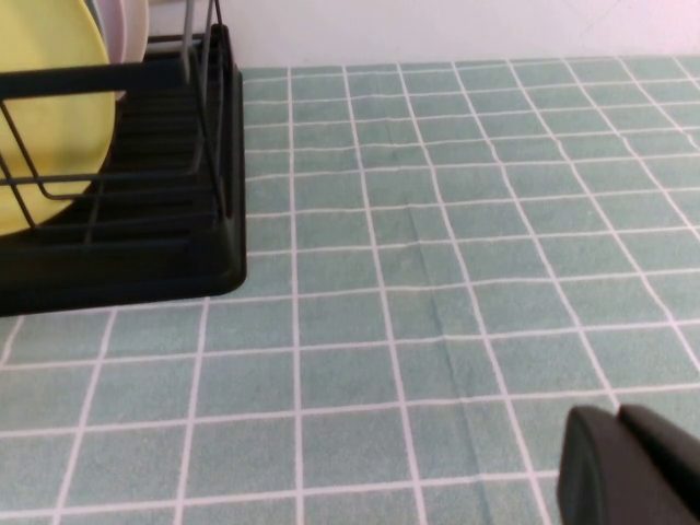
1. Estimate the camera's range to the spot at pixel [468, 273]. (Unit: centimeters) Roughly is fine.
It's roughly 39 centimeters from the lens.
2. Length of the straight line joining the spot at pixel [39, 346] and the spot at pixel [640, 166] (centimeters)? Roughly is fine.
About 41 centimeters, straight-line.
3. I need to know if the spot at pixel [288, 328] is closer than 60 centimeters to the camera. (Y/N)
Y
